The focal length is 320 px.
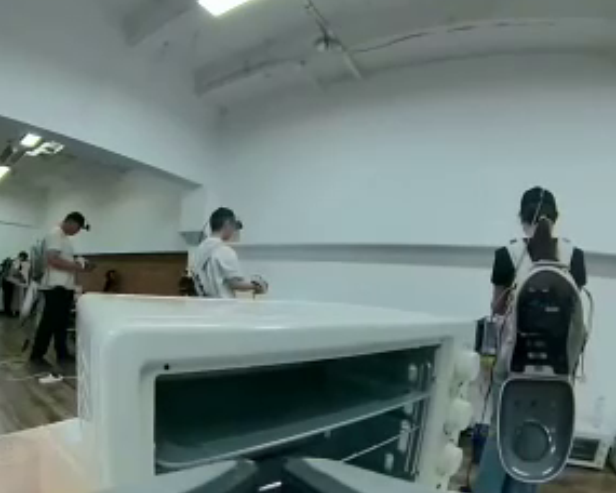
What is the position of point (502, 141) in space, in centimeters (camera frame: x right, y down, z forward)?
(149.6, -84.1, 236.2)

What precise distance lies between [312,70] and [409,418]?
10.661 ft

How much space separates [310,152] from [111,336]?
316.6 cm

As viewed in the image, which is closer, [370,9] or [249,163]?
[370,9]

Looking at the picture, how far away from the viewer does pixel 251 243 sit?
336.8cm

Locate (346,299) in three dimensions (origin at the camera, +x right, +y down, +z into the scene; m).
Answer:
(0.353, 0.469, 2.889)

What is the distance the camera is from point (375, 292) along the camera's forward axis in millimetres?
2774

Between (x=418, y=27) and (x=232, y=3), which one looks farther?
(x=418, y=27)

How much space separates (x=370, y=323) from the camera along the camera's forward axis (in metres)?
0.263

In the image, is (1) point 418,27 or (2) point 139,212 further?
(2) point 139,212

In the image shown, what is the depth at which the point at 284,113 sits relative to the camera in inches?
131.88

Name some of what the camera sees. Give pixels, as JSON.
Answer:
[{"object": "oven", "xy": [275, 385]}]

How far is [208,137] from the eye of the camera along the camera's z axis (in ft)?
11.890

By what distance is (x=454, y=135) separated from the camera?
254.3 centimetres

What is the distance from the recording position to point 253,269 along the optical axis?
343.6 centimetres

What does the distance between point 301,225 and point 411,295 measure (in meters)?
1.199

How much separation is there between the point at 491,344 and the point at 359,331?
206.3 centimetres

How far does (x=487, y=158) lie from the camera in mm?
2407
